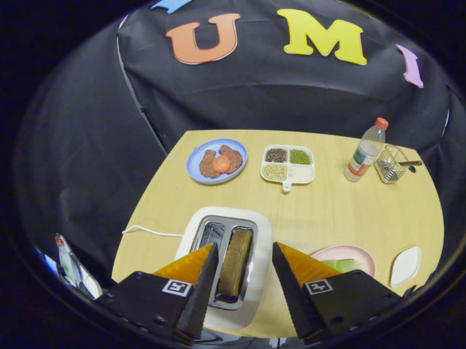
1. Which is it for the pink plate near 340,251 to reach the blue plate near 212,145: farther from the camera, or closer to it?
farther
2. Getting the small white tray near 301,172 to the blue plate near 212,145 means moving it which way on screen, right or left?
left
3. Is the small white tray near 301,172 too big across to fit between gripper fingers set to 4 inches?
yes
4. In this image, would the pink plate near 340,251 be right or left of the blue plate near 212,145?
right
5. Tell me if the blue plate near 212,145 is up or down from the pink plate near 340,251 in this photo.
up
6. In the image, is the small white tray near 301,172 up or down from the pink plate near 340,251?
up
